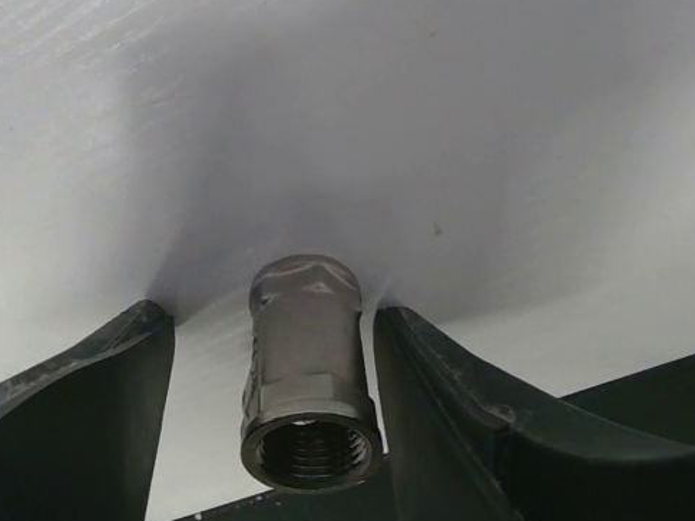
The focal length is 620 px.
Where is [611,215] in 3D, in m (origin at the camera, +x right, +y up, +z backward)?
(0.056, 0.010, -0.137)

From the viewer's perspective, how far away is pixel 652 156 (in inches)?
5.07

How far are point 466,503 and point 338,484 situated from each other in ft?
0.145

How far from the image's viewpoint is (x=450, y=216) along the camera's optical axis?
0.133 m

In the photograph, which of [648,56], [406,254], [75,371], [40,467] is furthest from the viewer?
[406,254]

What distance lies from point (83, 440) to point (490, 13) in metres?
0.093

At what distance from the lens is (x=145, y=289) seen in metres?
0.140

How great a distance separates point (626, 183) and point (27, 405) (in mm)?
119

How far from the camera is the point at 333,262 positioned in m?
0.138

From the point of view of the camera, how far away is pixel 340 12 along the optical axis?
4.09 inches

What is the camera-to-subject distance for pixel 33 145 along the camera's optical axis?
0.376ft

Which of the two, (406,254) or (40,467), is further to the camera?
(406,254)

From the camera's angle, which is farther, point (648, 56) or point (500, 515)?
point (648, 56)

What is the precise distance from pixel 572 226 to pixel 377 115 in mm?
52

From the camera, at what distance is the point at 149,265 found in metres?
0.135

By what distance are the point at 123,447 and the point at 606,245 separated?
0.109 metres

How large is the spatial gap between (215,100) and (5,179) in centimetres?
4.8

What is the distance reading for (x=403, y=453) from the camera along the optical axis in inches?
4.76

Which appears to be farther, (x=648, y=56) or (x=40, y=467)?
(x=648, y=56)

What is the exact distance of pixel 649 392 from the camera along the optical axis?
0.574 feet

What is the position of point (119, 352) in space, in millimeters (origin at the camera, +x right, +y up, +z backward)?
(-39, -16, -102)

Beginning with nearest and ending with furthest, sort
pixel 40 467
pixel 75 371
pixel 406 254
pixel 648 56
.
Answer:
1. pixel 40 467
2. pixel 75 371
3. pixel 648 56
4. pixel 406 254

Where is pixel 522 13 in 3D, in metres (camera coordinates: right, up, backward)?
(0.030, 0.042, -0.107)
